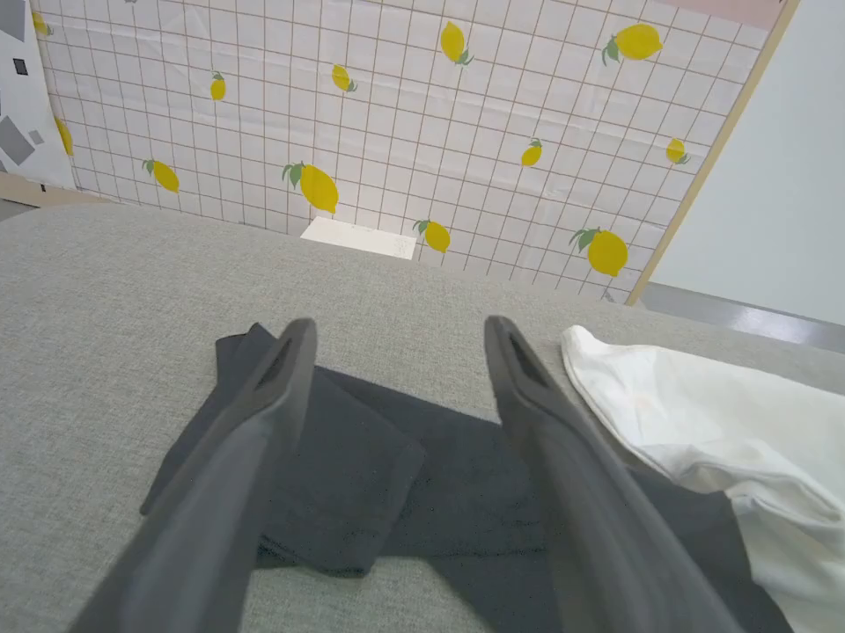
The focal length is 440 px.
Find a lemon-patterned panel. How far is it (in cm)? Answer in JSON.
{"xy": [393, 105], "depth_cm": 78.9}
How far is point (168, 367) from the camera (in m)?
0.244
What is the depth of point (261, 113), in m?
0.841
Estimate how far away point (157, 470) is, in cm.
19.2
